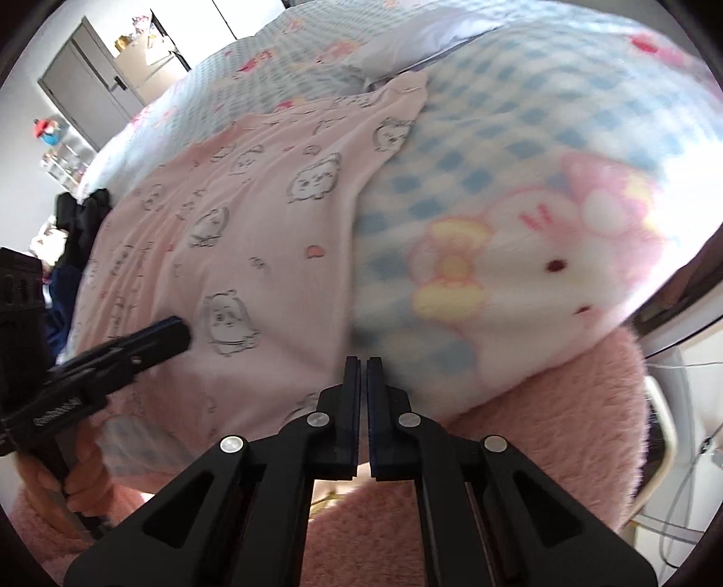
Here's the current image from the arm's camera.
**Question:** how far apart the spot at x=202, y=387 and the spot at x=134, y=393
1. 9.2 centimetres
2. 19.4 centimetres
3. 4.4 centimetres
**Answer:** 1

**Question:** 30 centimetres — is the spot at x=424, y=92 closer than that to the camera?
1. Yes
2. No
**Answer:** 1

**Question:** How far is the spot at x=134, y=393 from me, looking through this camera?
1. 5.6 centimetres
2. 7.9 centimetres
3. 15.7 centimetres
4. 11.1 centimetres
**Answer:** 3

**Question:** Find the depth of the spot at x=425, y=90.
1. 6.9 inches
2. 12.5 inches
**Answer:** 1

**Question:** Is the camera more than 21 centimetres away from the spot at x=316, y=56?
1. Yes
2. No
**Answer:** 1

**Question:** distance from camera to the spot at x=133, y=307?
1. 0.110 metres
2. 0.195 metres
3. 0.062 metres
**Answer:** 2

